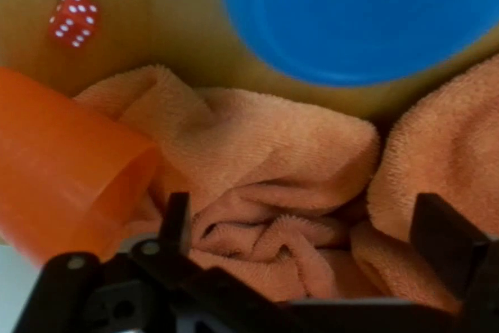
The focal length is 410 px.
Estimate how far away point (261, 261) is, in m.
0.241
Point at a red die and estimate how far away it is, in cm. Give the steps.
Location: (73, 17)
Endpoints: (57, 41), (89, 0)
Apparent size = sqrt((89 - 57)^2 + (41 - 0)^2) = 52 px
Real size ≈ 2.1 cm
Depth = focal length * real size / apparent size = 410 * 2.1 / 52 = 16.6 cm
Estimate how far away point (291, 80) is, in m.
0.210
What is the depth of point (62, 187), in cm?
15.5
